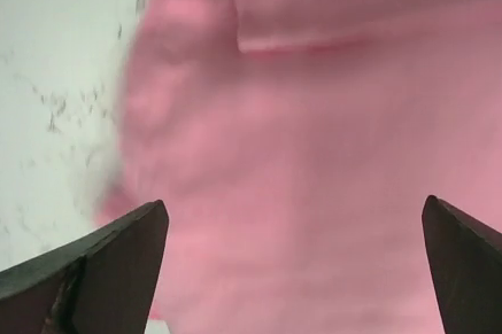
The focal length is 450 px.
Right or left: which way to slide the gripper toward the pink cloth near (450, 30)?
Right.
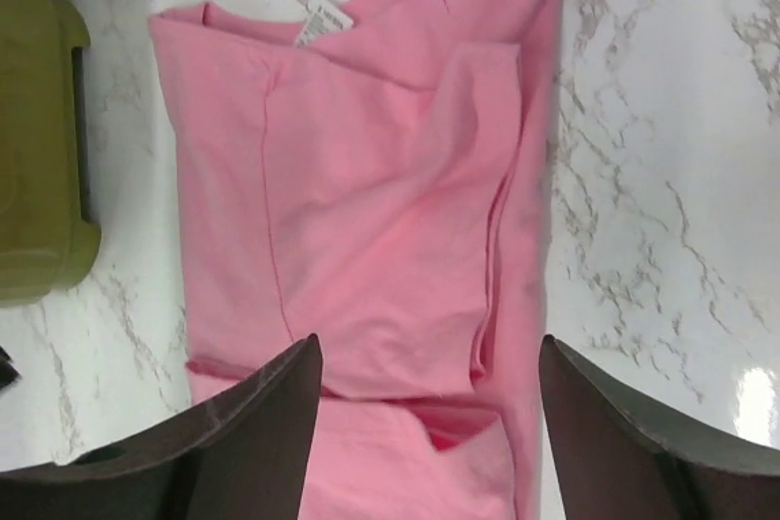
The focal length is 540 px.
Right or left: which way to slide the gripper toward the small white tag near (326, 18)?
Left.
